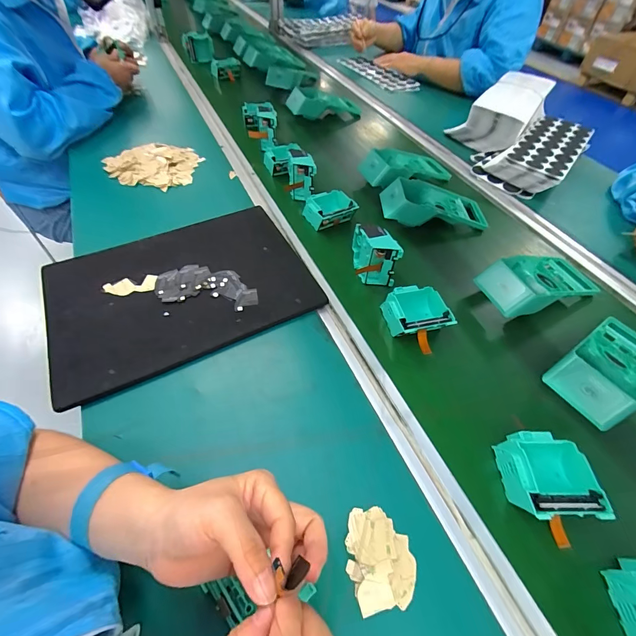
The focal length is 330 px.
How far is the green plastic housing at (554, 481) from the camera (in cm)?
33.0
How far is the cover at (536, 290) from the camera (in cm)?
49.1
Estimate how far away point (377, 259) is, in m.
0.459
